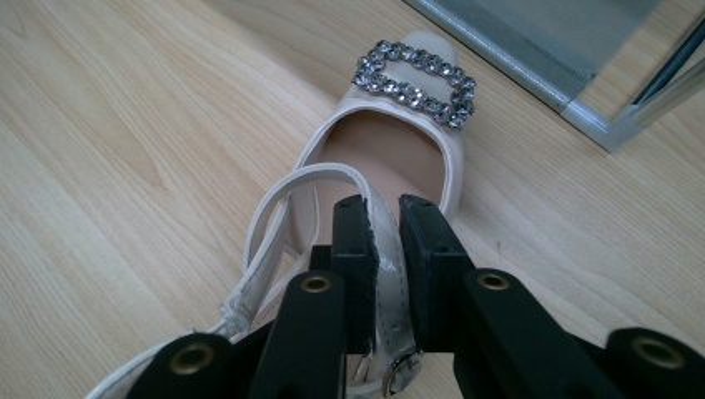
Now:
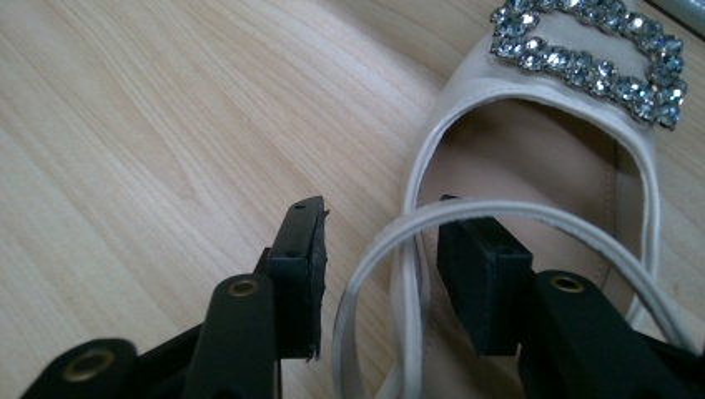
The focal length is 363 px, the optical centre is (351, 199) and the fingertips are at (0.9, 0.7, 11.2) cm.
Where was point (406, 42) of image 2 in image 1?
[321, 79]
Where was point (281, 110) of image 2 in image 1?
[230, 124]
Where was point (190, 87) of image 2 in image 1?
[163, 106]
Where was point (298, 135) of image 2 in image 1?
[241, 141]
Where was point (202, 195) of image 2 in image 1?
[167, 183]
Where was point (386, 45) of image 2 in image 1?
[307, 81]
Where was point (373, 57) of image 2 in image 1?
[298, 89]
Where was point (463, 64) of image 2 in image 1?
[348, 91]
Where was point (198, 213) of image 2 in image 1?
[164, 196]
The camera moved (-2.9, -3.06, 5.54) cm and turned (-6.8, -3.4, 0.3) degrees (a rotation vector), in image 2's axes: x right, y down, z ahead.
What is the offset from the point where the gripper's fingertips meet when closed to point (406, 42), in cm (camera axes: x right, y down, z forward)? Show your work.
In image 1: (321, 79)
Lens distortion: small
With the camera's turn undone = (321, 79) rotated by (6.8, 3.4, -0.3) degrees = (341, 30)
Parallax in x = 341 - 406 = -65 px
Pixels from centre = 341 - 351 = -10 px
Depth = (focal length * move right - pixels from centre * move ahead) / parallax = (363 * (-2.9) - (-10) * 5.54) / (-65) = (-1052.7 - (-55.4)) / (-65) = -997.3 / (-65) = 15.3 cm
Right of the camera = (x - centre x) * depth / focal length = (406 - 351) * 15.3 / 363 = 2.3 cm
Down from the camera = (y - centre y) * depth / focal length = (42 - 199) * 15.3 / 363 = -6.6 cm
From the fingertips = (right, down, depth) - fingertips = (2.3, -6.6, 15.3) - (0.9, 0.7, 11.2) = (1.4, -7.3, 4.1) cm
Between the fingers? no
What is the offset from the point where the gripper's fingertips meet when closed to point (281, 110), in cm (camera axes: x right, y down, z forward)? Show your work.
In image 1: (230, 124)
Lens distortion: small
With the camera's turn undone = (230, 124) rotated by (6.8, 3.4, -0.3) degrees = (250, 80)
Parallax in x = 250 - 281 = -31 px
Pixels from centre = 250 - 351 = -101 px
Depth = (focal length * move right - pixels from centre * move ahead) / parallax = (363 * (-2.9) - (-101) * 5.54) / (-31) = (-1052.7 - (-559.54)) / (-31) = -493.16 / (-31) = 15.9 cm
Right of the camera = (x - centre x) * depth / focal length = (281 - 351) * 15.9 / 363 = -3.1 cm
Down from the camera = (y - centre y) * depth / focal length = (110 - 199) * 15.9 / 363 = -3.9 cm
From the fingertips = (right, down, depth) - fingertips = (-3.1, -3.9, 15.9) - (0.9, 0.7, 11.2) = (-4.0, -4.6, 4.7) cm
Between the fingers? no
